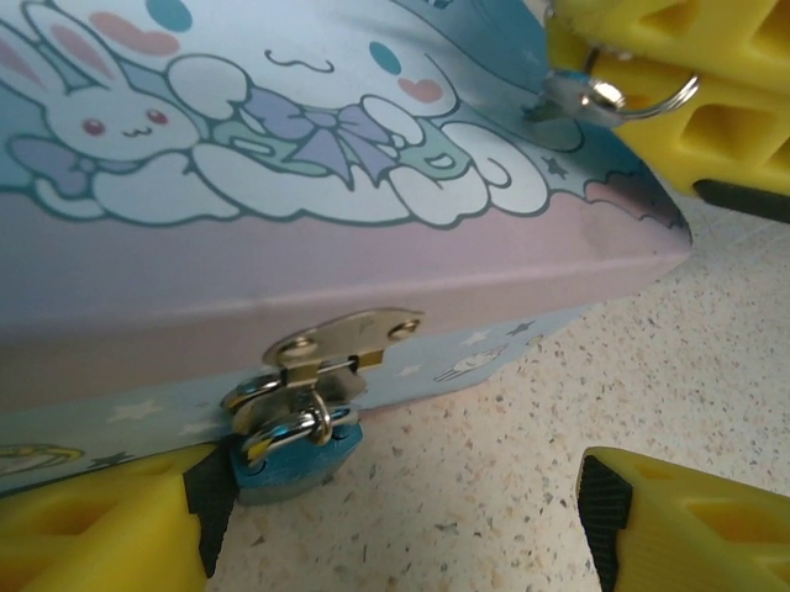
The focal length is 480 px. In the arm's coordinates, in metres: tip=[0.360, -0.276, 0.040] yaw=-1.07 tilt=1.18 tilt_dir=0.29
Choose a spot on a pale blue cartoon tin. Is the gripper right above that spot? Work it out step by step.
Pale blue cartoon tin: pixel (370, 148)
Spot straight below the gripper: (345, 505)
Error right in the image ≈ -0.028 m, ignoring height (the point only appears right of the landing spot because of the viewpoint)
Error up in the image ≈ 0.029 m
Image right, in the arm's axes = (cos(yaw), sin(yaw)) = (cos(-1.07), sin(-1.07)) = (0.480, -0.877)
Image up, in the arm's axes = (-sin(yaw), cos(yaw)) = (0.877, 0.480)
Move = error right · image right + error up · image up = -0.028 · (0.480, -0.877) + 0.029 · (0.877, 0.480) = (0.012, 0.038) m
Target = tip + move = (0.360, -0.276) + (0.012, 0.038) = (0.372, -0.238) m
Length of the move = √(0.012² + 0.038²) = 0.040 m
Lined up (within 0.02 m)? 0.040 ≥ 0.02, so no
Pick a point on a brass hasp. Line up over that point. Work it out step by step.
Brass hasp: pixel (352, 338)
Spot straight below the gripper: (345, 505)
Error right in the image ≈ -0.023 m
Error up in the image ≈ 0.007 m
Image right, in the arm's axes = (cos(yaw), sin(yaw)) = (cos(-1.07), sin(-1.07)) = (0.480, -0.877)
Image up, in the arm's axes = (-sin(yaw), cos(yaw)) = (0.877, 0.480)
Move = error right · image right + error up · image up = -0.023 · (0.480, -0.877) + 0.007 · (0.877, 0.480) = (-0.005, 0.024) m
Target = tip + move = (0.360, -0.276) + (-0.005, 0.024) = (0.355, -0.252) m
Length of the move = √((-0.005)² + 0.024²) = 0.025 m
Already lined up (within 0.02 m)? 0.025 ≥ 0.02, so no
